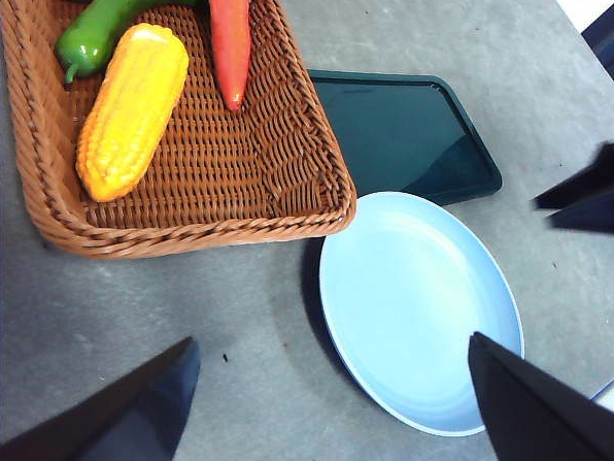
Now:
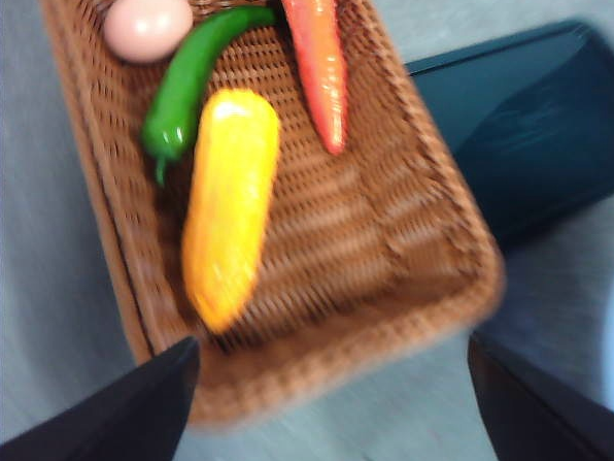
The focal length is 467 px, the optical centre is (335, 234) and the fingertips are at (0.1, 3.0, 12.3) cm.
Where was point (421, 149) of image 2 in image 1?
[308, 111]
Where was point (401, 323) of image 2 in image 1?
[273, 223]
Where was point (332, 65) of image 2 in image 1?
[240, 37]
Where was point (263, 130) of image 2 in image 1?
[175, 57]
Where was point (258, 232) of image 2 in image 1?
[157, 131]
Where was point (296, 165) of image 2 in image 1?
[197, 112]
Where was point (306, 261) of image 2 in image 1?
[195, 184]
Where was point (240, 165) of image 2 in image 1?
[151, 77]
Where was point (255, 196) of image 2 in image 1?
[161, 101]
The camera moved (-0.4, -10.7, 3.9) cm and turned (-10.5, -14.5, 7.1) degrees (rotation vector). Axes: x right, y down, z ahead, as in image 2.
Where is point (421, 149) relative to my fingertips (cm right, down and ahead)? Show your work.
Match in image 1: (308, 111)
Lens distortion: small
Without the rotation = (308, 111) rotated by (10.5, 14.5, -7.1) degrees = (408, 8)
Parallax in y = 8 - 149 = -141 px
Pixels from centre = 8 - 234 = -226 px
Depth = (focal length * move down - pixels from centre * move ahead) / parallax = (467 * (-10.7) - (-226) * 3.9) / (-141) = (-4996.9 - (-881.4)) / (-141) = -4115.5 / (-141) = 29.2 cm
Right of the camera = (x - centre x) * depth / focal length = (421 - 335) * 29.2 / 467 = 5.4 cm
Down from the camera = (y - centre y) * depth / focal length = (149 - 234) * 29.2 / 467 = -5.3 cm
From the fingertips = (right, down, depth) - fingertips = (5.4, -5.3, 29.2) - (0.1, 3.0, 12.3) = (5.3, -8.3, 16.9) cm
Between the fingers? no
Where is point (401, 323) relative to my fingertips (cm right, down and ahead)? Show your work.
Match in image 1: (273, 223)
Lens distortion: small
Without the rotation = (273, 223) rotated by (10.5, 14.5, -7.1) degrees = (385, 136)
Parallax in y = 136 - 323 = -187 px
Pixels from centre = 136 - 234 = -98 px
Depth = (focal length * move down - pixels from centre * move ahead) / parallax = (467 * (-10.7) - (-98) * 3.9) / (-187) = (-4996.9 - (-382.2)) / (-187) = -4614.7 / (-187) = 24.7 cm
Right of the camera = (x - centre x) * depth / focal length = (401 - 335) * 24.7 / 467 = 3.5 cm
Down from the camera = (y - centre y) * depth / focal length = (323 - 234) * 24.7 / 467 = 4.7 cm
From the fingertips = (right, down, depth) - fingertips = (3.5, 4.7, 24.7) - (0.1, 3.0, 12.3) = (3.4, 1.7, 12.4) cm
Between the fingers? no
